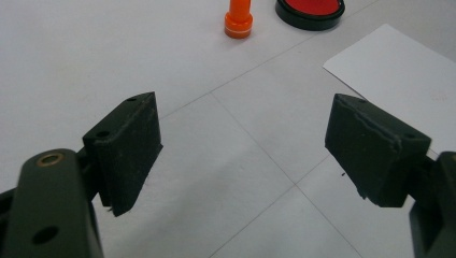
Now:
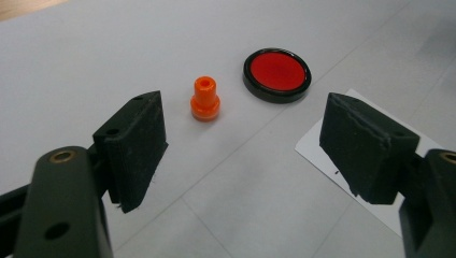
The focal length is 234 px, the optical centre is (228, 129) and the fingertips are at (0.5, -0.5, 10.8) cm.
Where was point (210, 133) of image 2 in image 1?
[241, 48]
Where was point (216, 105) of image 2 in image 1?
[249, 22]
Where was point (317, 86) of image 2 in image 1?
[350, 20]
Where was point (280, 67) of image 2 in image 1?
out of view
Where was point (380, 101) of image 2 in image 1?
[416, 36]
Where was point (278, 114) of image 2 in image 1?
[308, 38]
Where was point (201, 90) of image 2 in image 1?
[237, 0]
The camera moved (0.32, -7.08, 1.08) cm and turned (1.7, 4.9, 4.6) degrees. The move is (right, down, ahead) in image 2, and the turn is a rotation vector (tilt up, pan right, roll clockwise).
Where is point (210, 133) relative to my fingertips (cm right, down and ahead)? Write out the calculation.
Match in image 1: (241, 48)
Lens distortion: small
With the camera's turn undone = (241, 48) rotated by (-1.7, -4.9, -4.6) degrees = (215, 56)
Disparity in y = 56 − 133 = -77 px
Pixels from centre = 56 − 129 = -73 px
Depth = (focal length × move down − pixels from centre × move ahead) ÷ disparity = (234 × (-7.08) − (-73) × 1.08) ÷ (-77) = (-1656.72 − (-78.84)) ÷ (-77) = -1577.88 ÷ (-77) = 20.5 cm
Right of the camera = (x − centre x) × depth ÷ focal length = (210 − 228) × 20.5 ÷ 234 = -1.6 cm
Down from the camera = (y − centre y) × depth ÷ focal length = (133 − 129) × 20.5 ÷ 234 = 0.4 cm
Offset = (right, down, depth) − fingertips = (-1.6, 0.4, 20.5) − (0.5, -0.5, 10.8) = (-2.1, 0.9, 9.7) cm
If I closed now, would that point be between the fingertips? no
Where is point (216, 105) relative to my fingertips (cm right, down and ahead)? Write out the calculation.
Match in image 1: (249, 22)
Lens distortion: small
With the camera's turn undone = (249, 22) rotated by (-1.7, -4.9, -4.6) degrees = (221, 30)
Disparity in y = 30 − 105 = -75 px
Pixels from centre = 30 − 129 = -99 px
Depth = (focal length × move down − pixels from centre × move ahead) ÷ disparity = (234 × (-7.08) − (-99) × 1.08) ÷ (-75) = (-1656.72 − (-106.92)) ÷ (-75) = -1549.8 ÷ (-75) = 20.7 cm
Right of the camera = (x − centre x) × depth ÷ focal length = (216 − 228) × 20.7 ÷ 234 = -1.1 cm
Down from the camera = (y − centre y) × depth ÷ focal length = (105 − 129) × 20.7 ÷ 234 = -2.1 cm
Offset = (right, down, depth) − fingertips = (-1.1, -2.1, 20.7) − (0.5, -0.5, 10.8) = (-1.6, -1.6, 9.9) cm
If I closed now, would that point be between the fingertips? no
